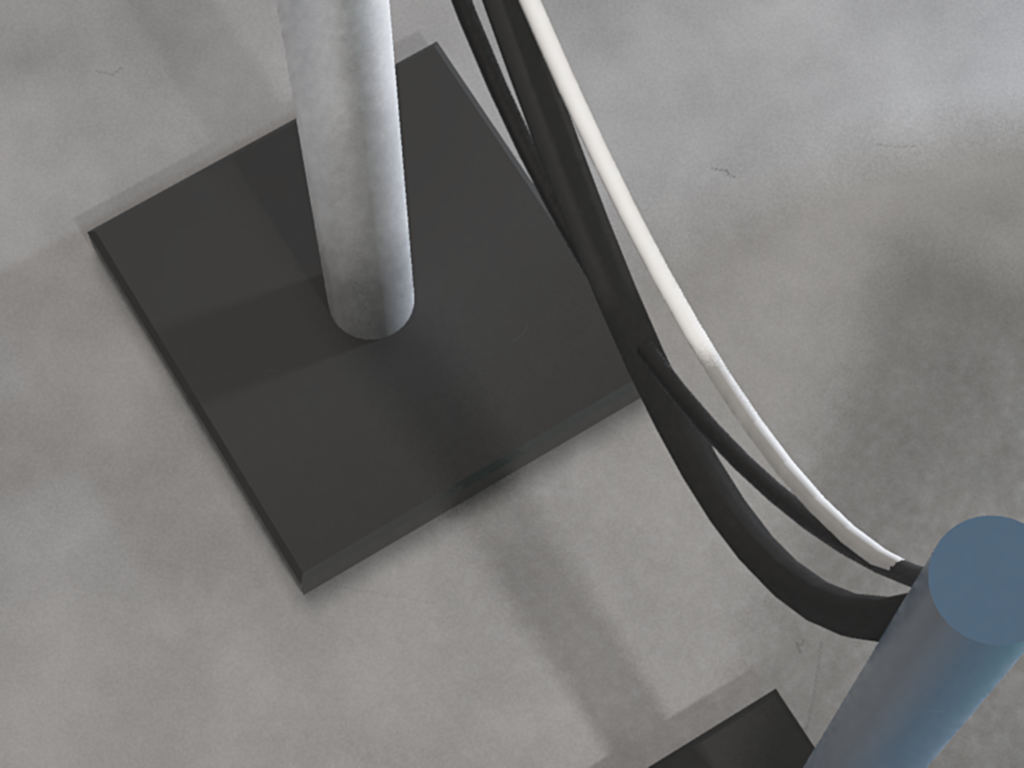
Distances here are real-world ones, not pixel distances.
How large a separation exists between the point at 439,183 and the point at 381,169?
11.7 centimetres

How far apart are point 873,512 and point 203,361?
19.2 centimetres

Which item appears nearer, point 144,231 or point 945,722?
point 945,722

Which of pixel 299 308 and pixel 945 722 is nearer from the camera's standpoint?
pixel 945 722

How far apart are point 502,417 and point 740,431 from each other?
0.226 feet

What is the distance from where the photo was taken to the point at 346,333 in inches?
27.49

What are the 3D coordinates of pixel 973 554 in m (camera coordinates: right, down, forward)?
(0.063, 0.023, 0.343)

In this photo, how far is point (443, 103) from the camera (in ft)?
2.370

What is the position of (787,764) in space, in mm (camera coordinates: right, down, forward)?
(73, 100, 658)

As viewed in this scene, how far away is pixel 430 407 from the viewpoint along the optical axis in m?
0.691

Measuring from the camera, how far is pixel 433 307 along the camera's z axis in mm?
701

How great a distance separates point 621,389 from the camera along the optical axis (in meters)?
0.694

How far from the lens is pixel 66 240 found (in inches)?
28.49

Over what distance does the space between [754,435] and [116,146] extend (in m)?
0.368

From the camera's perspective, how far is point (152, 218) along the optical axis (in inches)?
27.94

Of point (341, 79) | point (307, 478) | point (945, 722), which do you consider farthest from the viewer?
point (307, 478)

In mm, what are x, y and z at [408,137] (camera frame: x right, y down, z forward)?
(-30, -71, 719)

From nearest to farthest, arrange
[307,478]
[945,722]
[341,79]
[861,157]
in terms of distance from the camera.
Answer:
[945,722] → [341,79] → [307,478] → [861,157]

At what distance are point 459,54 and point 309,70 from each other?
20.4cm

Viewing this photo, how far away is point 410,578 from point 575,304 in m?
0.090

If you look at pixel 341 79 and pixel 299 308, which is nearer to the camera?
pixel 341 79

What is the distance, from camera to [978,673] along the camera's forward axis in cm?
35.4

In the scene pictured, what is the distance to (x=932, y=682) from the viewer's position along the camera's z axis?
0.365 m
